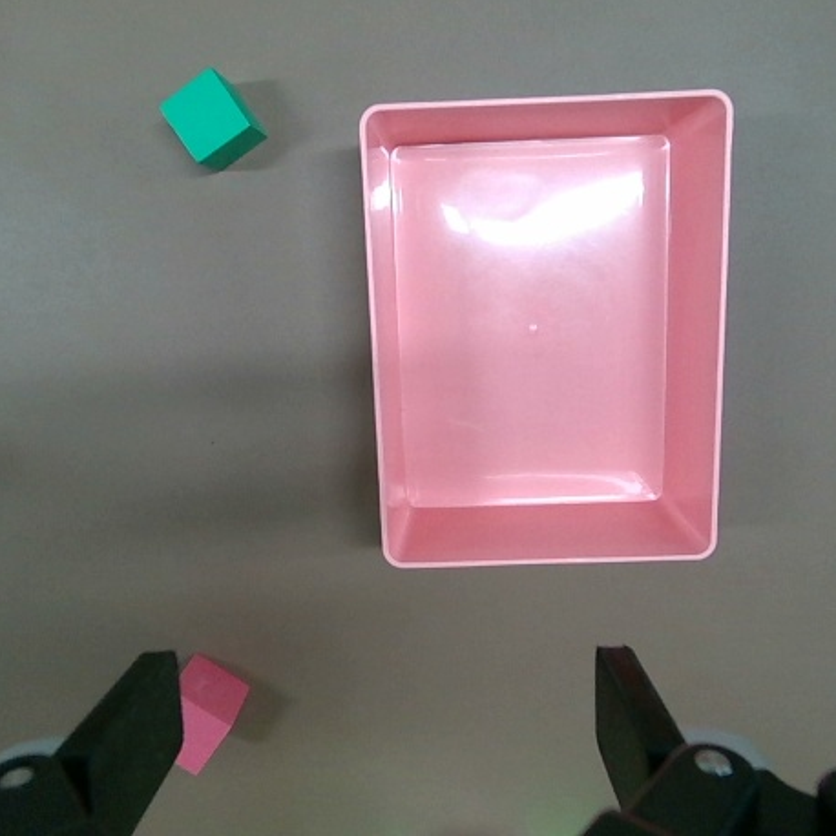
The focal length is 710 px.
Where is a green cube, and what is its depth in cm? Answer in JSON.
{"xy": [214, 123], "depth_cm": 50.4}
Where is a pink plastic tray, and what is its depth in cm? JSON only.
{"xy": [546, 234], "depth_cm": 55.9}
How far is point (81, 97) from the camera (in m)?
0.55
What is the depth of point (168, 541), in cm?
62.4
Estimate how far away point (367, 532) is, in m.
0.62
